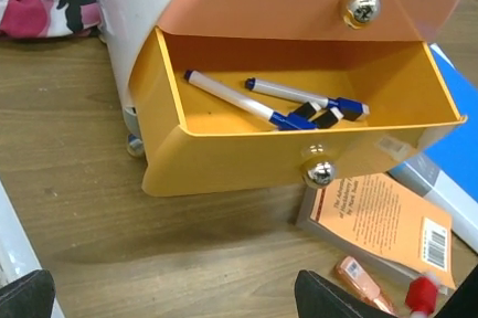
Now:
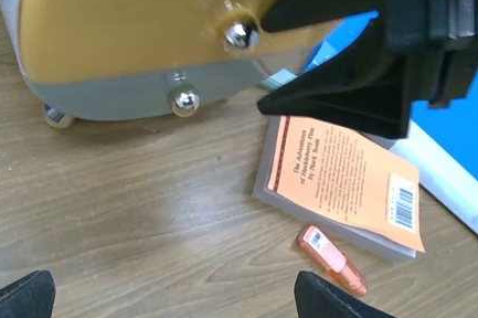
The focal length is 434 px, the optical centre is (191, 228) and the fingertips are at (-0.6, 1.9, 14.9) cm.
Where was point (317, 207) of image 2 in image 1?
[354, 239]
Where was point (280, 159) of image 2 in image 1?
[322, 195]
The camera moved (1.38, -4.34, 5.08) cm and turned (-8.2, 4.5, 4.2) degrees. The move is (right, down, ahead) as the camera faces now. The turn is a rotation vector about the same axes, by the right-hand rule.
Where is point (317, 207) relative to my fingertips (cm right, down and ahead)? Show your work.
Match in image 1: (354, 239)
Lens distortion: small
Without the rotation = (354, 239) rotated by (8.2, -4.5, -4.2) degrees = (315, 167)
Shift in y = 167 - 207 = -40 px
Pixels from centre = 167 - 228 = -61 px
Depth = (focal length × move down - pixels from centre × move ahead) / shift = (434 × (-4.34) - (-61) × 5.08) / (-40) = (-1883.56 - (-309.88)) / (-40) = -1573.68 / (-40) = 39.3 cm
Right of the camera = (x - centre x) × depth / focal length = (317 - 191) × 39.3 / 434 = 11.4 cm
Down from the camera = (y - centre y) × depth / focal length = (207 - 228) × 39.3 / 434 = -1.9 cm
From the fingertips = (right, down, depth) - fingertips = (11.4, -1.9, 39.3) - (-0.6, 1.9, 14.9) = (12.0, -3.8, 24.4) cm
Between the fingers? no
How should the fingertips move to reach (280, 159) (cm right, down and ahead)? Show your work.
Match in image 1: (322, 195)
Lens distortion: small
Without the rotation = (322, 195) rotated by (8.2, -4.5, -4.2) degrees = (283, 124)
Shift in y = 124 - 159 = -35 px
Pixels from centre = 124 - 228 = -104 px
Depth = (focal length × move down - pixels from centre × move ahead) / shift = (434 × (-4.34) - (-104) × 5.08) / (-35) = (-1883.56 - (-528.32)) / (-35) = -1355.24 / (-35) = 38.7 cm
Right of the camera = (x - centre x) × depth / focal length = (280 - 191) × 38.7 / 434 = 7.9 cm
Down from the camera = (y - centre y) × depth / focal length = (159 - 228) × 38.7 / 434 = -6.2 cm
From the fingertips = (right, down, depth) - fingertips = (7.9, -6.2, 38.7) - (-0.6, 1.9, 14.9) = (8.5, -8.1, 23.8) cm
Between the fingers? no
